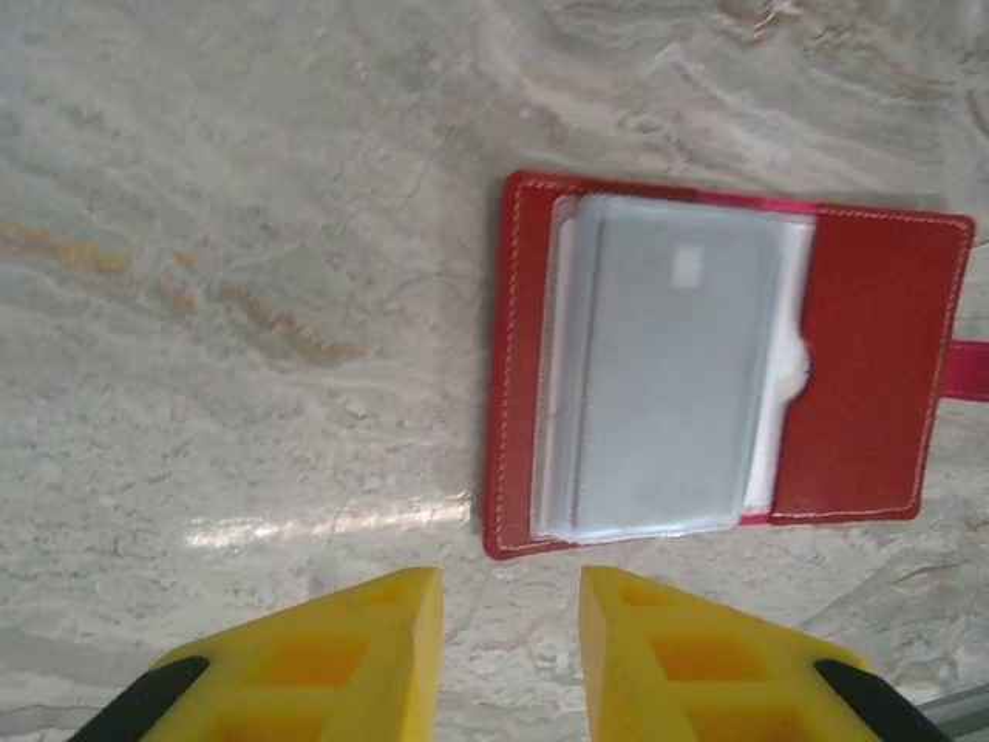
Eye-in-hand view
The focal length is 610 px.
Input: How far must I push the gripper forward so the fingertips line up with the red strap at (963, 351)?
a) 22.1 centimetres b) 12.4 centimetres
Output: b)
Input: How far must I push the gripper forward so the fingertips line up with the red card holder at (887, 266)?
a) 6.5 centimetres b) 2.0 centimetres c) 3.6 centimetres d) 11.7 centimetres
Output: d)
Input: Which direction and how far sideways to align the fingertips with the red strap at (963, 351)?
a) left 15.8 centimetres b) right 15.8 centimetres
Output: b)
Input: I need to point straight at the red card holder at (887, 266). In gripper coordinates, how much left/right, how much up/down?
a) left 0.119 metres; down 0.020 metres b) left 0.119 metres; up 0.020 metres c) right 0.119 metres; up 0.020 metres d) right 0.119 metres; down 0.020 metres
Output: c)
